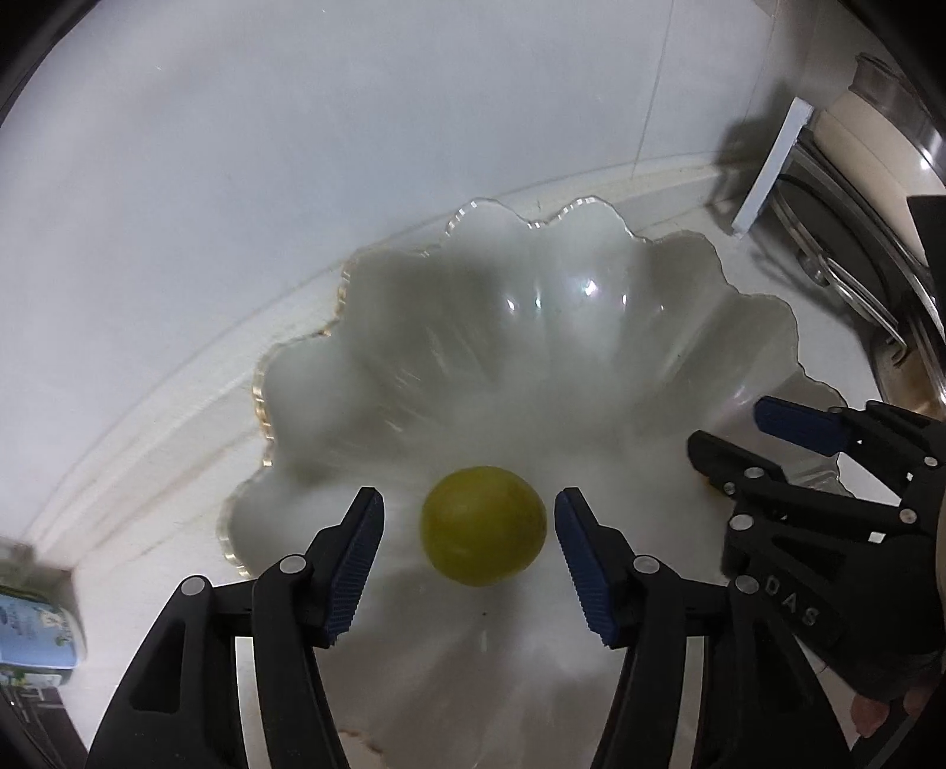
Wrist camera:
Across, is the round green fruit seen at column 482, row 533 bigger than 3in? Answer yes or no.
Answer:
no
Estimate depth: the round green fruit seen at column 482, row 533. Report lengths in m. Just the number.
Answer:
0.117
